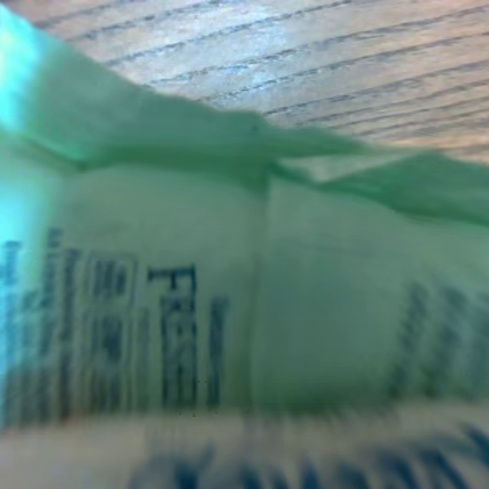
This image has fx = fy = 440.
Along the gripper's pointing direction, the packet seen at column 235, row 264 lies ahead of the fingertips by 0.060 m.
The TCP must translate sideways to align with the packet seen at column 235, row 264, by 0.010 m to the left.
